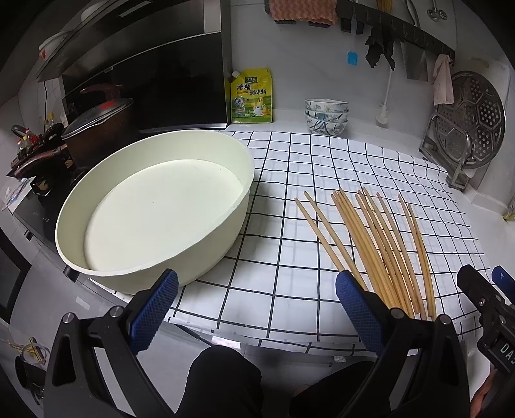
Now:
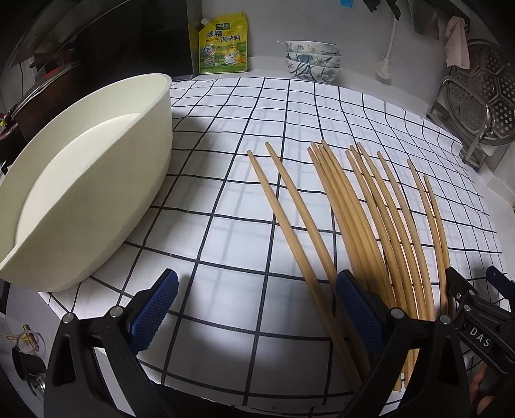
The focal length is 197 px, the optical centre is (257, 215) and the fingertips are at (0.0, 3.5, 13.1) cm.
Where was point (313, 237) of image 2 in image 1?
[341, 250]
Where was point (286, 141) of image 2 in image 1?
[316, 190]
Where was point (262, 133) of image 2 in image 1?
[299, 184]
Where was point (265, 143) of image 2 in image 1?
[304, 192]
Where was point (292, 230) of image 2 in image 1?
[330, 246]
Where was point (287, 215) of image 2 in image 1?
[325, 238]
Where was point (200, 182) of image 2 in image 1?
[267, 218]
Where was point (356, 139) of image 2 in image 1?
[361, 184]
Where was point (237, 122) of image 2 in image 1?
[280, 174]
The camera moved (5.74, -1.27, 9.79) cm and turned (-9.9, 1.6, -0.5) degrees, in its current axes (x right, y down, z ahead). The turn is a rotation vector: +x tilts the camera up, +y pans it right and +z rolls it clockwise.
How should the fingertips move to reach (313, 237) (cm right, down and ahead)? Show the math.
Same point in image 1: (341, 250)
Lens distortion: too large to triangulate
Depth by eye ~ 13.6 cm
Right of the camera ~ 4.0 cm
Down from the camera ~ 1.6 cm
Offset = (right, down, depth) - fingertips = (4.0, 1.6, 13.6) - (0.0, 3.5, 13.1) = (4.0, -1.9, 0.5) cm
If I closed now, would that point be between the fingertips? maybe
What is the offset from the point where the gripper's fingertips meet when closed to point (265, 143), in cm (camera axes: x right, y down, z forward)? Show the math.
Same point in image 1: (304, 192)
Lens distortion: small
Corrected for the turn = (304, 192) rotated by (9.9, -1.6, 0.5) degrees = (300, 157)
Disparity in x = 300 - 265 = 35 px
Pixels from centre = 300 - 257 = 43 px
Depth = (focal length * move right - pixels from centre * move ahead) / disparity = (197 * 5.74 - 43 * 9.79) / 35 = (1130.78 - 420.97) / 35 = 709.81 / 35 = 20.3 cm
Right of the camera ~ 0.9 cm
Down from the camera ~ -7.7 cm
Offset = (right, down, depth) - fingertips = (0.9, -7.7, 20.3) - (0.0, 3.5, 13.1) = (0.9, -11.2, 7.2) cm
If I closed now, would that point be between the fingertips? no
